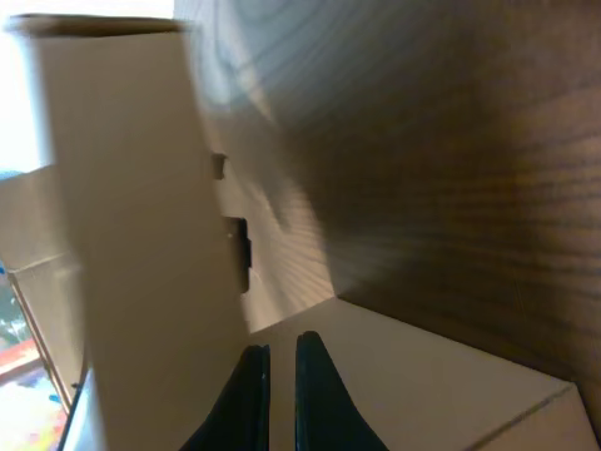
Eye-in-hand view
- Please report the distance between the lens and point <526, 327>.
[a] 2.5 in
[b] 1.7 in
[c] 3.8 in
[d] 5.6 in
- [d]
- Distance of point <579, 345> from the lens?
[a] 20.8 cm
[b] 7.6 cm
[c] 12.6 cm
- [c]
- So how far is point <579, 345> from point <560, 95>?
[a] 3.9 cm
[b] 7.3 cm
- [b]
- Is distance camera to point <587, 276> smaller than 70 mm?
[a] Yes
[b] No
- [b]
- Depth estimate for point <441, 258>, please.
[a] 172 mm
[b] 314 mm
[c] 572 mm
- [a]
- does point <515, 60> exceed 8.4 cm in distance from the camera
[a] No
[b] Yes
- [b]
